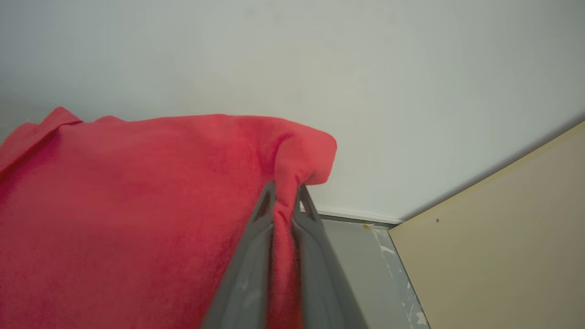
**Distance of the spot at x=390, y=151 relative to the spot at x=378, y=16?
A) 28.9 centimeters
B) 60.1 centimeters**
A

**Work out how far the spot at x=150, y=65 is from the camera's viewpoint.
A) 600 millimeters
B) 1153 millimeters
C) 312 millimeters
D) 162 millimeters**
C

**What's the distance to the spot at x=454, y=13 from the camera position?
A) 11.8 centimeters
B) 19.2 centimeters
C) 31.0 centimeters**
C

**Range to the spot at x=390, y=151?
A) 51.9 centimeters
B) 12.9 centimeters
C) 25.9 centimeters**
A

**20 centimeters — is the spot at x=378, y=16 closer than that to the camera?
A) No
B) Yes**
A

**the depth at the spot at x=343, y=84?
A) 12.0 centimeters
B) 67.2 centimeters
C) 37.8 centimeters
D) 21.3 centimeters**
C

